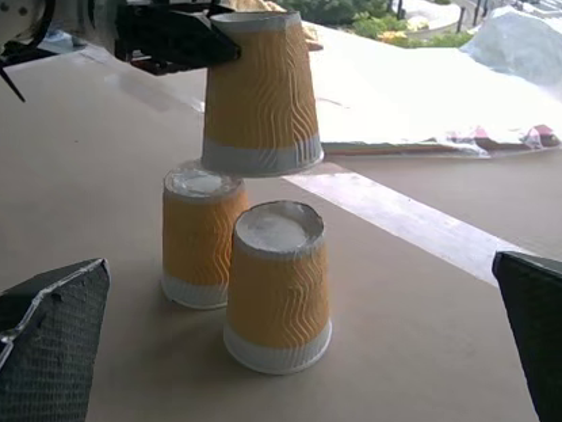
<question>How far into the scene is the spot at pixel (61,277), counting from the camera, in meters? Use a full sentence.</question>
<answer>The estimated depth of the spot at pixel (61,277) from the camera is 0.09m.</answer>
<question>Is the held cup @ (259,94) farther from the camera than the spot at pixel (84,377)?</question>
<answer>Yep.</answer>
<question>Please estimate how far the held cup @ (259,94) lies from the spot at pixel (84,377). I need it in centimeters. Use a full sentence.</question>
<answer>The estimated distance from the spot at pixel (84,377) to the held cup @ (259,94) is 23cm.</answer>
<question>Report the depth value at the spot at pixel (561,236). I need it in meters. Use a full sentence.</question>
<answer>The estimated depth of the spot at pixel (561,236) from the camera is 0.44m.</answer>
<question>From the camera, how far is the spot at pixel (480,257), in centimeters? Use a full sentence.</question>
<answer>From the lens, the spot at pixel (480,257) is about 42cm away.</answer>
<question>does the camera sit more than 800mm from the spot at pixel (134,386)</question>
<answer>Nope.</answer>
